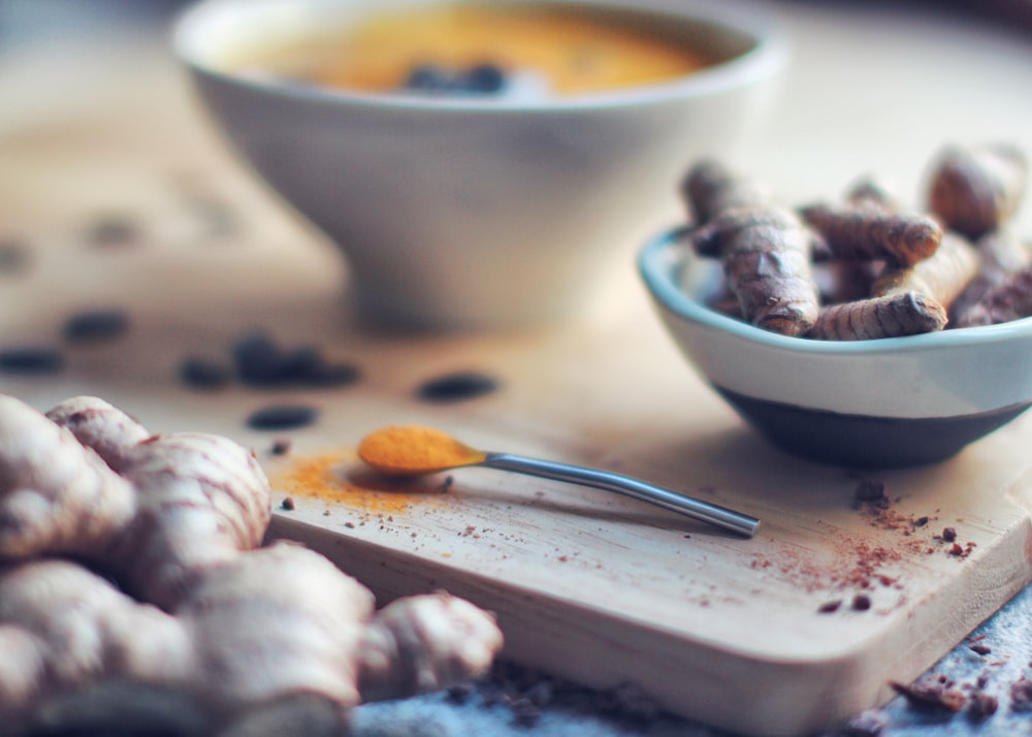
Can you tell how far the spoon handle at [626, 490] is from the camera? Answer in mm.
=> Somewhere near 398 millimeters.
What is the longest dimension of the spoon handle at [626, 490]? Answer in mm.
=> About 66 millimeters.
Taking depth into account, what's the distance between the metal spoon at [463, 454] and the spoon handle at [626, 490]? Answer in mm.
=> ~42 millimeters
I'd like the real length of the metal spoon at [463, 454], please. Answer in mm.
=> Maybe 97 millimeters.
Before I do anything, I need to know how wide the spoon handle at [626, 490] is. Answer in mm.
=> Something like 4 millimeters.
